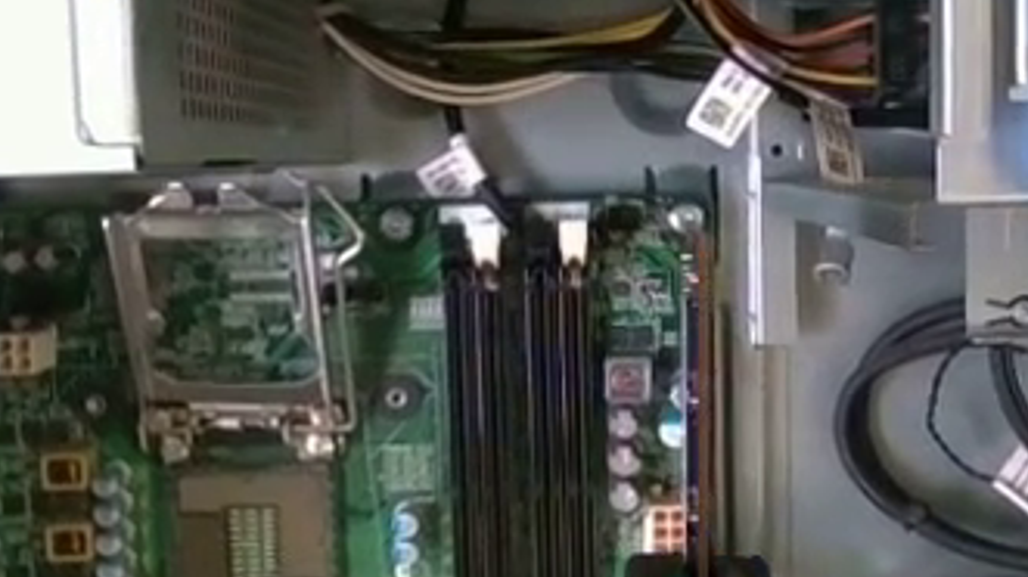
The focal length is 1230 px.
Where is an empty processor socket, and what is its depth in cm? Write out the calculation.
Pixel: (256, 525)
Opposite edges: (176, 551), (334, 544)
Apparent size = √((334 − 176)² + (551 − 544)²) = 158 px
Real size ≈ 3.9 cm
Depth = focal length × real size ÷ apparent size = 1230 × 3.9 ÷ 158 = 30.4 cm
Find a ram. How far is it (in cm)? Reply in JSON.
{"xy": [691, 417], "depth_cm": 30.5}
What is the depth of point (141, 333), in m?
0.290
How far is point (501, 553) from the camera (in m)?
0.306
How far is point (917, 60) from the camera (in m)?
0.279
